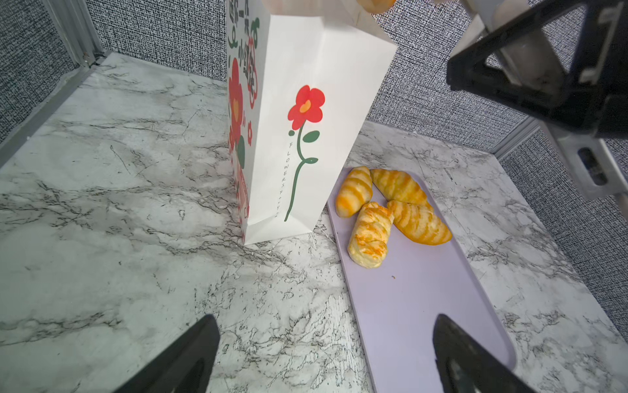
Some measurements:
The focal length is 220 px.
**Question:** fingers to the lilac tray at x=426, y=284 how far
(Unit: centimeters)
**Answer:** 35.0 centimeters.

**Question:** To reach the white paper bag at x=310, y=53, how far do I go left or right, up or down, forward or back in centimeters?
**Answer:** Left 0.6 centimeters / up 10.4 centimeters / forward 11.6 centimeters.

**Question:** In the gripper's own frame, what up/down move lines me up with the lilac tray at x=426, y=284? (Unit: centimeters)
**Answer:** Down 20.5 centimeters.

